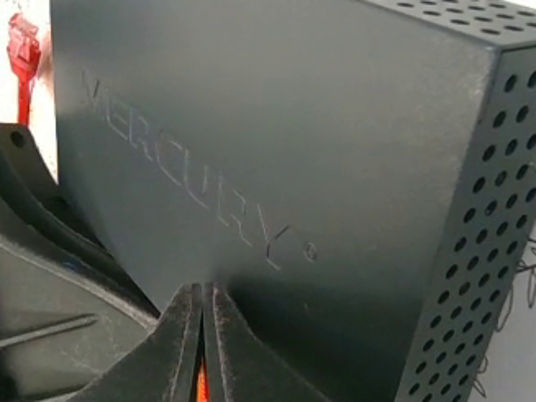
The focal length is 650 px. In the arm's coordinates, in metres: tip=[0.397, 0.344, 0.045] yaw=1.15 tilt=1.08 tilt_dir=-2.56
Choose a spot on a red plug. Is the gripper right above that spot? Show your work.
Red plug: pixel (25, 53)
Spot straight below the gripper: (302, 268)
Error right in the picture ≈ -0.174 m
Error up in the picture ≈ 0.035 m
Picture right, in the arm's axes = (cos(yaw), sin(yaw)) = (cos(1.15), sin(1.15)) = (0.408, 0.913)
Picture up, in the arm's axes = (-sin(yaw), cos(yaw)) = (-0.913, 0.408)
Move = error right · picture right + error up · picture up = -0.174 · (0.408, 0.913) + 0.035 · (-0.913, 0.408) = (-0.103, -0.145) m
New position = tip + move = (0.397, 0.344) + (-0.103, -0.145) = (0.294, 0.199) m
Length of the move = √((-0.103)² + (-0.145)²) = 0.178 m
Lined up (within 0.02 m)? 0.178 ≥ 0.02, so no
